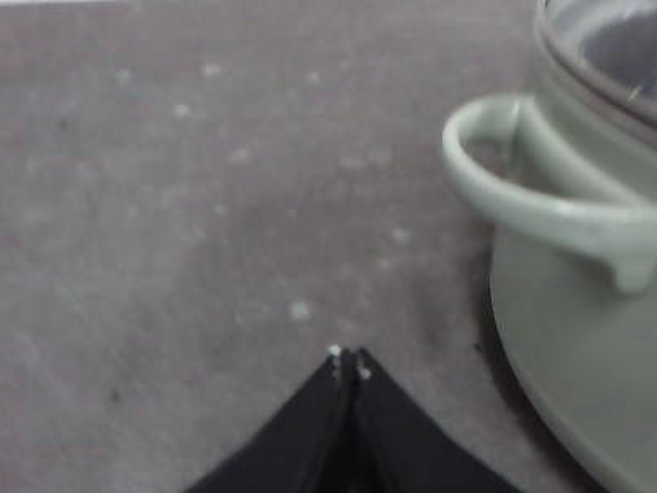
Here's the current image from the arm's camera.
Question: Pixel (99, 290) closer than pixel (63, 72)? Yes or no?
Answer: yes

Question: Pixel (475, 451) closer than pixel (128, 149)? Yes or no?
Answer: yes

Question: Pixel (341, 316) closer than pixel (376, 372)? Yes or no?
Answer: no

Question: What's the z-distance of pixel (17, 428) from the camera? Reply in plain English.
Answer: 28.9 cm or so.

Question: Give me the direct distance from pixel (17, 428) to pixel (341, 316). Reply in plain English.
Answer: roughly 13.6 cm

